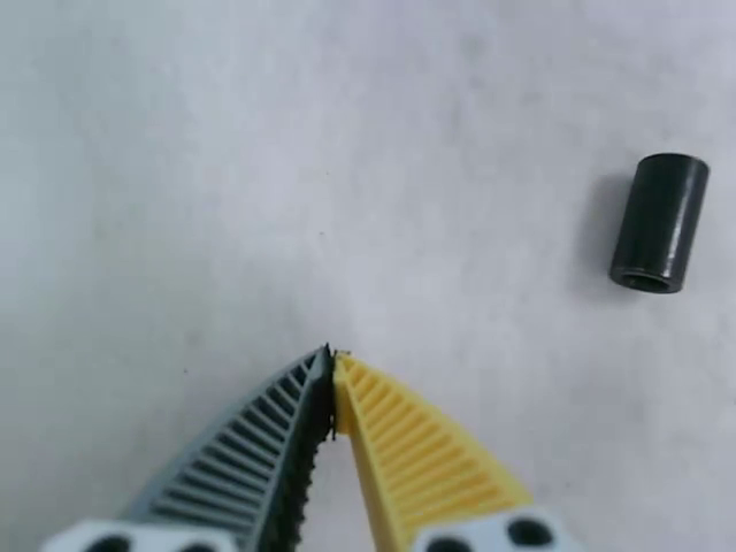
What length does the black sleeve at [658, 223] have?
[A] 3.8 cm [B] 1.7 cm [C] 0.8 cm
A
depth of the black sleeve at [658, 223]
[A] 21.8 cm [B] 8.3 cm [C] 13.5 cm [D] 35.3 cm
C
